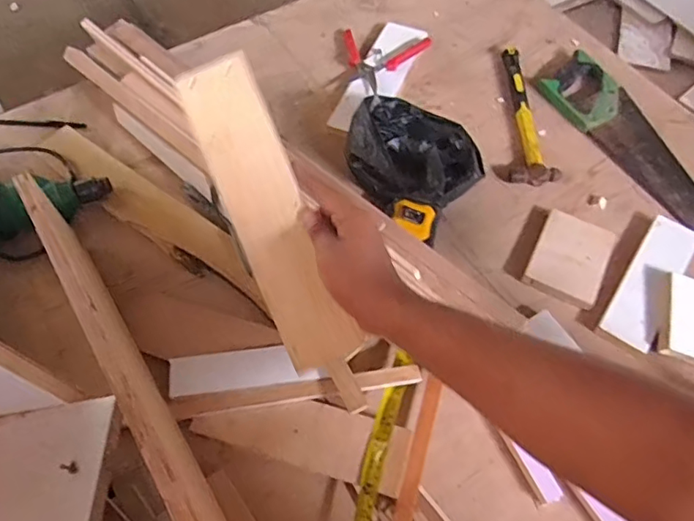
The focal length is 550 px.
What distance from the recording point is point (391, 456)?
605 mm

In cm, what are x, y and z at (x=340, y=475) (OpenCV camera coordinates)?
(-0.7, 24.3, 61.7)

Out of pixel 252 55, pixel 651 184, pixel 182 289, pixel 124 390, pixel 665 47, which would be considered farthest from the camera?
pixel 665 47

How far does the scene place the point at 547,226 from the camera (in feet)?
2.532

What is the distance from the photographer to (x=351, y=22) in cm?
100.5

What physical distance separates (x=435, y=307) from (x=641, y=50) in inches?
82.08

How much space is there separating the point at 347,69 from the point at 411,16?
0.631 feet

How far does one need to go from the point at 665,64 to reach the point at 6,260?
2.200 meters

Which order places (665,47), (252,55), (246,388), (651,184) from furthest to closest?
(665,47)
(252,55)
(651,184)
(246,388)

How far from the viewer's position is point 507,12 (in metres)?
1.009

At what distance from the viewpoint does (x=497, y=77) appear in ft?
3.011

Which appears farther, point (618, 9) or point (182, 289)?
point (618, 9)

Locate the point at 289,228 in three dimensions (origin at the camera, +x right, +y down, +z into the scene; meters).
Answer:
(-0.052, -0.029, 0.494)

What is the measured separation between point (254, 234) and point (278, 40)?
62.3 cm

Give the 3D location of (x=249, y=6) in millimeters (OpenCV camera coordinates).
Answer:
(-423, -1097, 2359)

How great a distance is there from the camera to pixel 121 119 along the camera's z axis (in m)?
0.845

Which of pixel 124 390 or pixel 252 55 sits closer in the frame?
pixel 124 390

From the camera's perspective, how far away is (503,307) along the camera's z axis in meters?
0.619

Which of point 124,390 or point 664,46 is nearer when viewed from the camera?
point 124,390

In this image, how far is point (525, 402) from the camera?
15.14 inches

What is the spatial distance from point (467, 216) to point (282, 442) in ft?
1.317

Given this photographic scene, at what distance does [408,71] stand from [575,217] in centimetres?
37.1

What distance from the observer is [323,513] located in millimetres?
603
